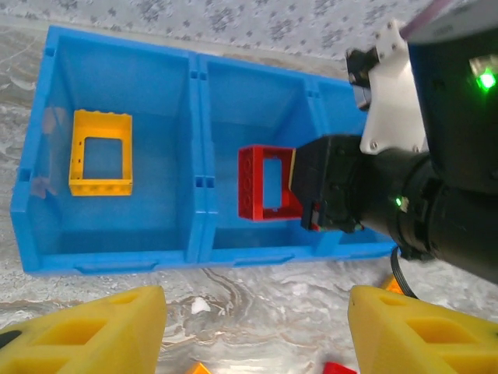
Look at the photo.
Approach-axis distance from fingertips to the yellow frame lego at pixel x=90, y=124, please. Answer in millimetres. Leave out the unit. 304
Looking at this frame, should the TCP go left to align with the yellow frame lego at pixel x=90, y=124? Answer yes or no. yes
